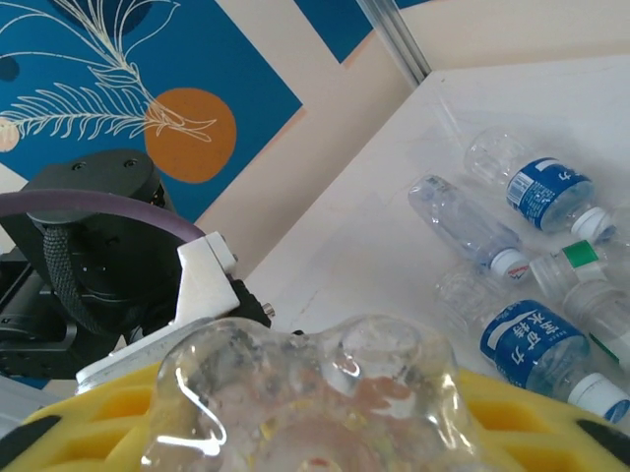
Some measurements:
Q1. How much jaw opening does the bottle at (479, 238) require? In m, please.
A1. Approximately 0.054 m

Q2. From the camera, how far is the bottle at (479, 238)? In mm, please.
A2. Approximately 388 mm

